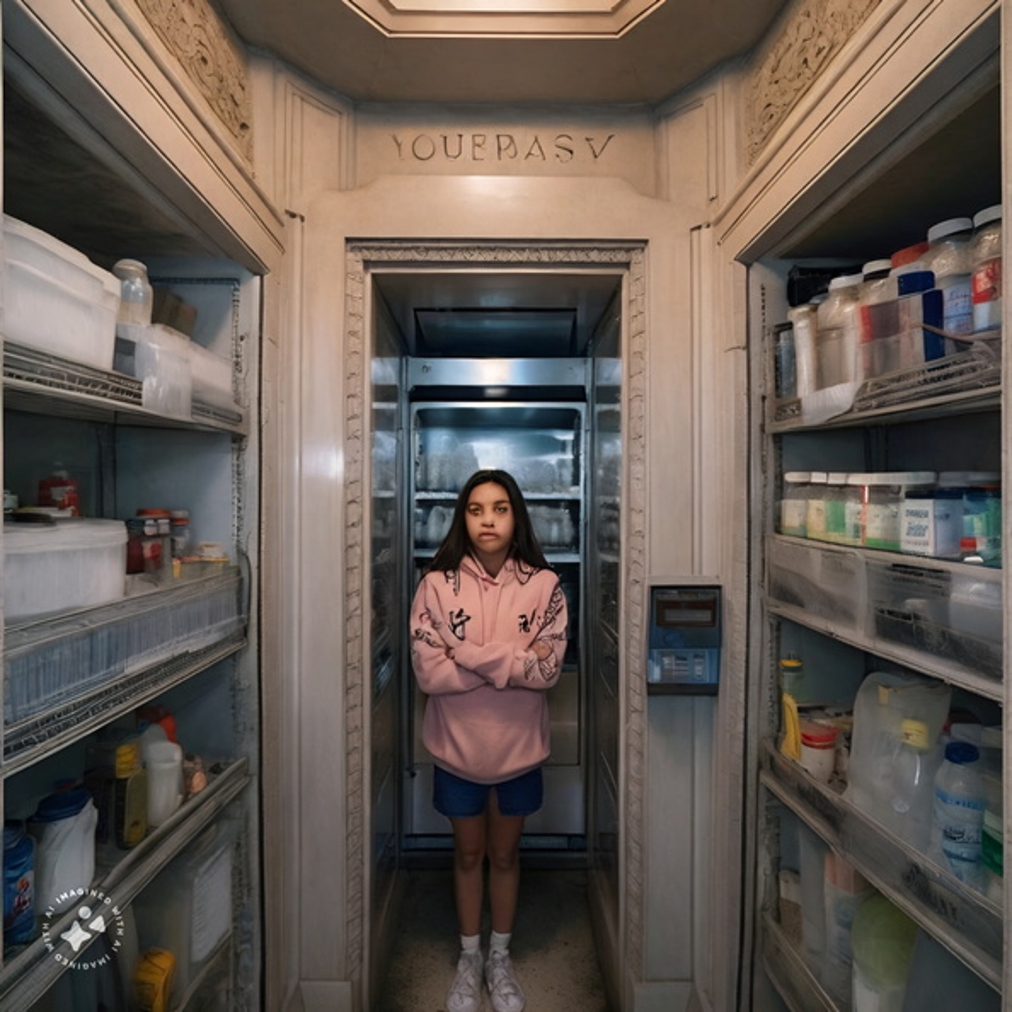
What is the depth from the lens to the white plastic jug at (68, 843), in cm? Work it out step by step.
Edge pixels: (52, 793), (58, 911)
Physical size across the line of sight ≈ 19.0 cm
Size in the image = √((58 - 52)² + (911 - 793)²) = 118 px
Focal length ≈ 610 px
Distance = focal length · physical size / size in the image = 610 · 19.0 / 118 = 98.2 cm
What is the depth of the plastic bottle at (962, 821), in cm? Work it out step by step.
Edge pixels: (958, 739), (958, 878)
Physical size across the line of sight ≈ 21.6 cm
Size in the image = 878 - 739 = 139 px
Distance = focal length · physical size / size in the image = 610 · 21.6 / 139 = 94.8 cm
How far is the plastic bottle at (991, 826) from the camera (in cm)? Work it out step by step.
Edge pixels: (992, 727), (992, 900)
Physical size across the line of sight ≈ 25.7 cm
Size in the image = 900 - 727 = 173 px
Distance = focal length · physical size / size in the image = 610 · 25.7 / 173 = 90.6 cm
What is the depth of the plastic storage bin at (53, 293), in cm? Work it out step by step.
Edge pixels: (5, 215), (110, 370)
Physical size across the line of sight ≈ 27.2 cm
Size in the image = √((110 - 5)² + (370 - 215)²) = 187 px
Distance = focal length · physical size / size in the image = 610 · 27.2 / 187 = 88.7 cm
